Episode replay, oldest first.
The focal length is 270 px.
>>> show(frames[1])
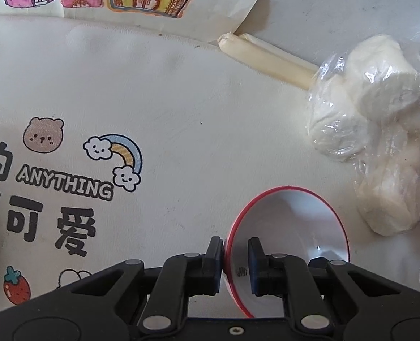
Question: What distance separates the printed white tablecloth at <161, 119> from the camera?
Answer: 23.3 cm

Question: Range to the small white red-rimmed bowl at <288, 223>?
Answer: 16.6 cm

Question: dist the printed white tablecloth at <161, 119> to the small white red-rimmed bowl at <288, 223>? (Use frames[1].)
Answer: 13.9 cm

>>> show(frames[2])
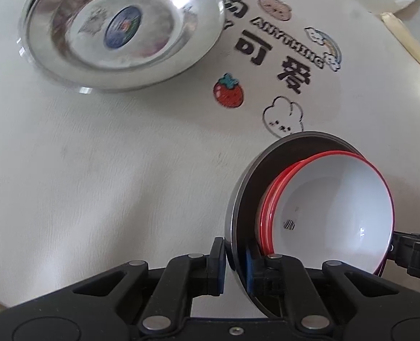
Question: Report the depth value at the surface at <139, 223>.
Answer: 17.8 cm

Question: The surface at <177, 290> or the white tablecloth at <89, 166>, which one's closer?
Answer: The surface at <177, 290>

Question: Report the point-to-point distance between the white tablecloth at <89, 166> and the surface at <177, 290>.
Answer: 13.1 cm

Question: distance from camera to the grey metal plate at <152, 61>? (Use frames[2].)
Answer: 18.2 cm

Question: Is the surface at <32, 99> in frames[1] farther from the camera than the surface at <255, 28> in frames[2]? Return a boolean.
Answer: False

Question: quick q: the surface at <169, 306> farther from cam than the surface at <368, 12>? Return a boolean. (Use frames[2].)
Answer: False

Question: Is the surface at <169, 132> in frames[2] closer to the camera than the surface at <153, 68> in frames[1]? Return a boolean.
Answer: True

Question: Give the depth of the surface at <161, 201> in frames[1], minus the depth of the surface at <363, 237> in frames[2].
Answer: 6.4 cm

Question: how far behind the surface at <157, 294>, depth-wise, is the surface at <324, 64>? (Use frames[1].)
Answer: 15.4 cm

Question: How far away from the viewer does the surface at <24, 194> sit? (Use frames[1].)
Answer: 17.9 cm

